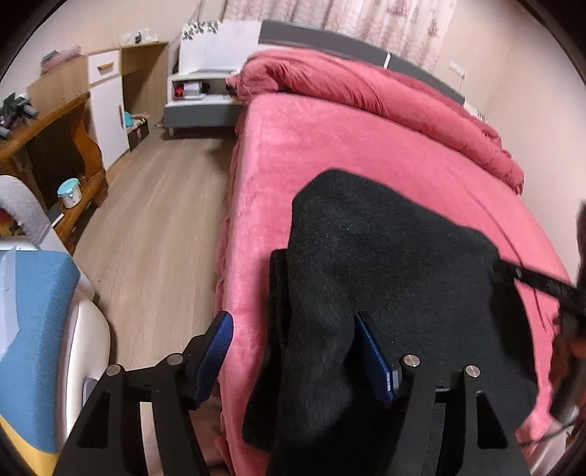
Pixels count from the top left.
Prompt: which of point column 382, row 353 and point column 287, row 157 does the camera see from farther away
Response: point column 287, row 157

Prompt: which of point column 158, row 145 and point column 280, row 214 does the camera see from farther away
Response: point column 158, row 145

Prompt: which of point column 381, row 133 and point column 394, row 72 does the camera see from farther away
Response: point column 394, row 72

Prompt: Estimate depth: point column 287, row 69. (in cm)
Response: 56.0

